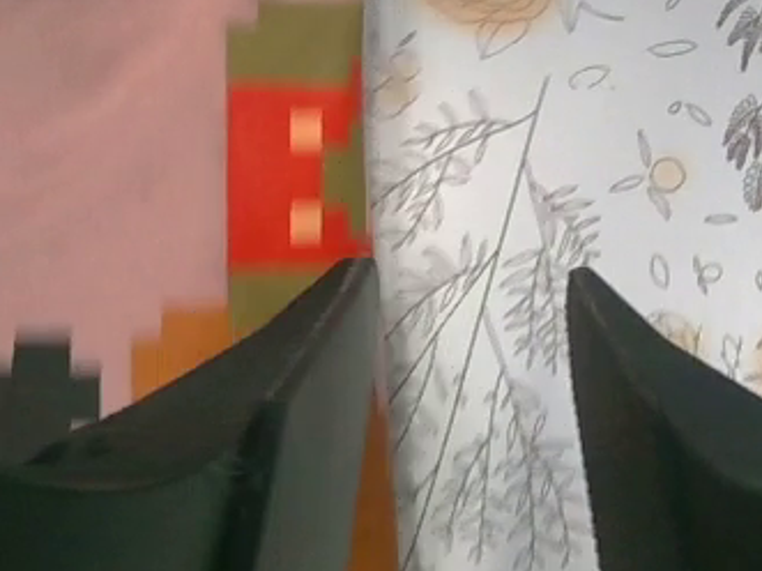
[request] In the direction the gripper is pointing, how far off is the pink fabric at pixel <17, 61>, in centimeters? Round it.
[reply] 7cm
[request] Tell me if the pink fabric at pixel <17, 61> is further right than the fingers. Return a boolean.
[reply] false
